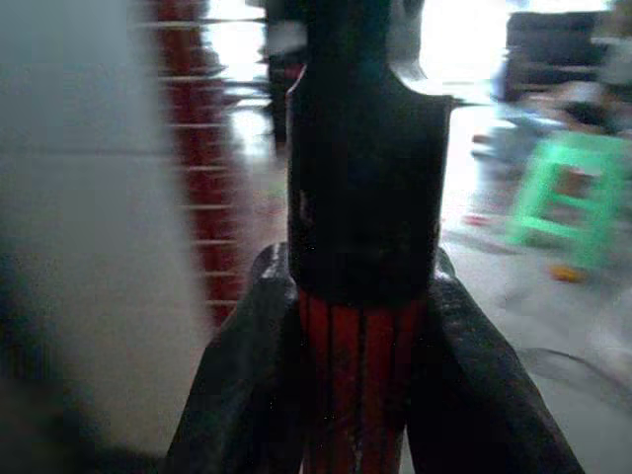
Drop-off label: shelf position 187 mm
how far away is the spot at (361, 375) from the camera in this shot
Answer:
2.6 inches
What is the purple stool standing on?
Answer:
The stool is green; it's on the floor.
In the actual world, the spot at pixel (329, 339) is how far from the spot at (361, 375)?
Answer:
0.3 inches
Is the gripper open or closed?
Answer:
Closed, or nearly so.
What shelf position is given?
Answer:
187 mm
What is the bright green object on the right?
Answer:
It is a small stool.
please estimate depth for the spot at pixel (329, 339)
Answer:
2.5 inches
